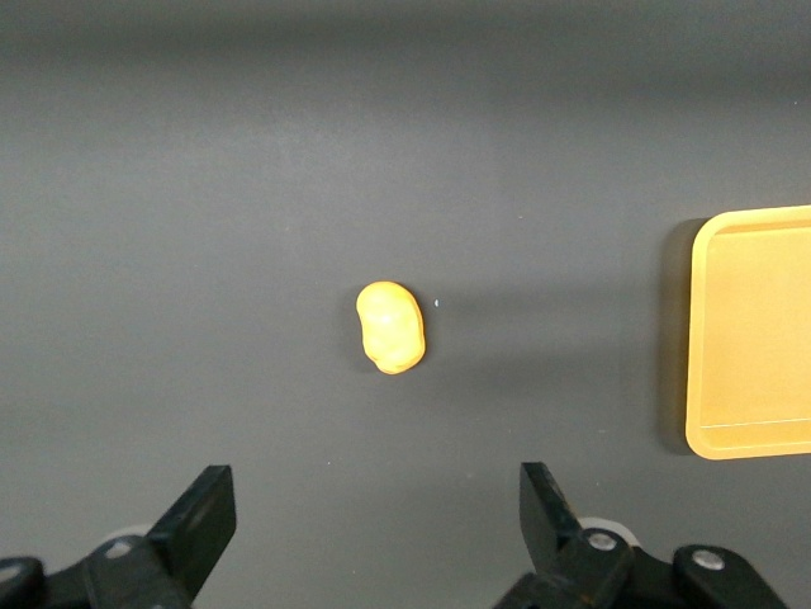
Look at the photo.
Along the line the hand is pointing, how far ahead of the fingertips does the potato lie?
31 centimeters
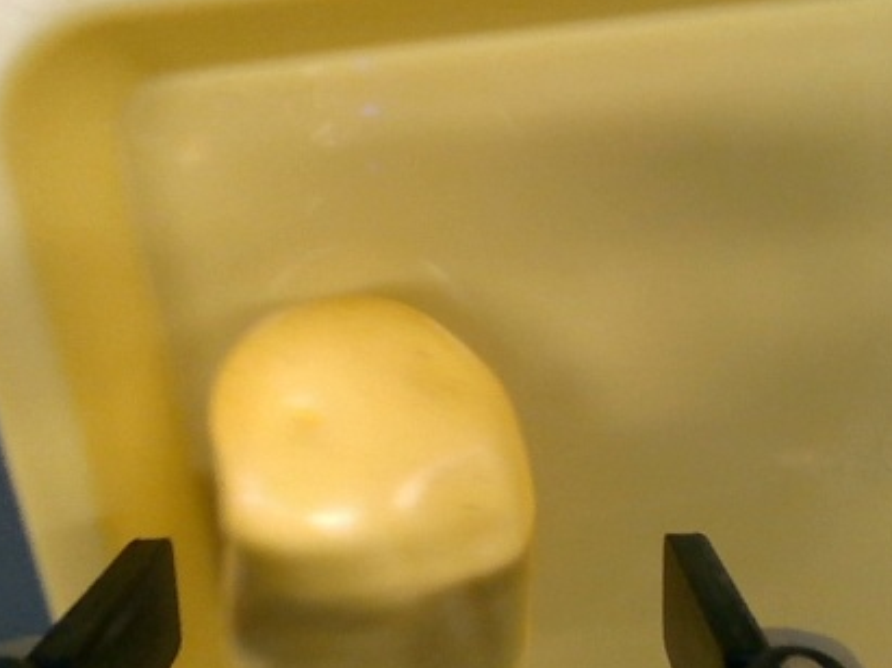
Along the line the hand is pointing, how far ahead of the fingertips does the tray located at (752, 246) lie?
3 centimeters
